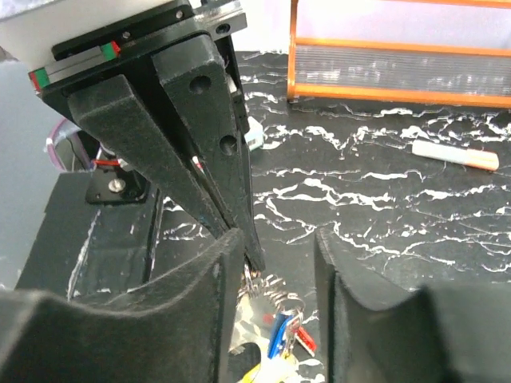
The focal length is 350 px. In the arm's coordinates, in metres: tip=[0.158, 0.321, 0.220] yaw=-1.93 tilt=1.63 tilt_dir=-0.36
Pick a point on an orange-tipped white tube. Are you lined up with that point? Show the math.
Orange-tipped white tube: at (477, 159)
Where the gripper would land if lowered straight down: (272, 377)
Error right in the image ≈ 0.275 m
Error up in the image ≈ 0.269 m
Image right, in the arm's axes = (cos(yaw), sin(yaw)) = (cos(-1.93), sin(-1.93)) = (-0.352, -0.936)
Image up, in the arm's axes = (-sin(yaw), cos(yaw)) = (0.936, -0.352)
Move = error right × image right + error up × image up = 0.275 × (-0.352, -0.936) + 0.269 × (0.936, -0.352) = (0.155, -0.352) m
Goal = tip + move = (0.158, 0.321) + (0.155, -0.352) = (0.313, -0.031) m
Length of the move = √(0.155² + (-0.352)²) = 0.385 m
Lined up (within 0.02 m)? 0.385 ≥ 0.02, so no
